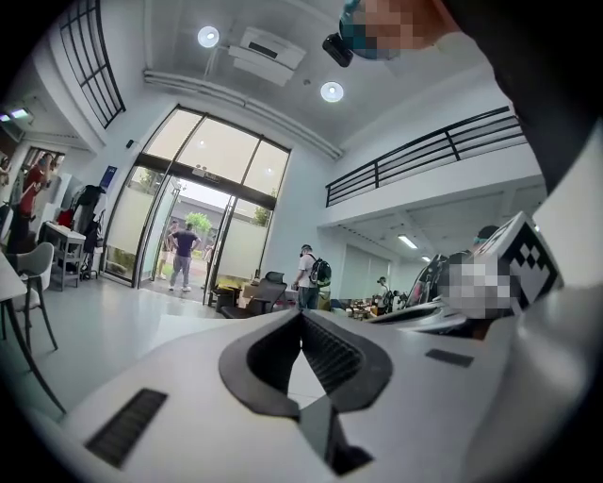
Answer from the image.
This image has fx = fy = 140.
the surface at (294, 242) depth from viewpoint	3.3 metres
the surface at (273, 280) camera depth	2.2 metres
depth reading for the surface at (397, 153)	2.3 metres
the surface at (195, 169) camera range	2.5 metres
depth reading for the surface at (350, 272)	4.3 metres
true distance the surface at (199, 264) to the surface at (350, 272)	4.2 metres
